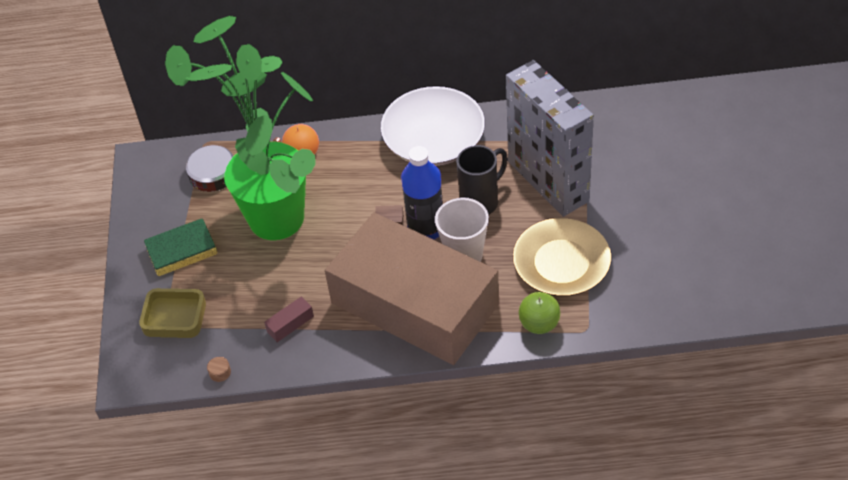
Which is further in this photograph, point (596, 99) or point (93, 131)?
point (93, 131)

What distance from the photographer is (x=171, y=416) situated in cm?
285.9

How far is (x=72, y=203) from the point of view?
3.26 m

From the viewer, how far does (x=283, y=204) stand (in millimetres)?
2134

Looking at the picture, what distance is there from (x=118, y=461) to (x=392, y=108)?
102.5 cm

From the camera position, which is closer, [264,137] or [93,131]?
[264,137]

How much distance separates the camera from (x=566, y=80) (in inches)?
106.19

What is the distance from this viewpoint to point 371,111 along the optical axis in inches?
106.91

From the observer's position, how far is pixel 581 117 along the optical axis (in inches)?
81.14

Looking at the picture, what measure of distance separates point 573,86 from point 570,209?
1.878ft

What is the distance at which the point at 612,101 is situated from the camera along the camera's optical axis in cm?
237.1

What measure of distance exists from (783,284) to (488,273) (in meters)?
0.48

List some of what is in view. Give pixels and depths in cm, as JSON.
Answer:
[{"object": "plate", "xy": [562, 256], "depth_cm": 215.6}, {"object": "box", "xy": [413, 287], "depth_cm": 203.0}]

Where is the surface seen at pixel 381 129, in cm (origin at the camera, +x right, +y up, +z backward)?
(-7.4, 19.3, -230.4)

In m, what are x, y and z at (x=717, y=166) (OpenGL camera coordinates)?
(0.502, 0.126, -2.260)

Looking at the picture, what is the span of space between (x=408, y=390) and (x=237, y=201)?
85.6 cm

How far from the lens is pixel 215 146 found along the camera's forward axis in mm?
2318

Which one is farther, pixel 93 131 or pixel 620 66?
pixel 93 131
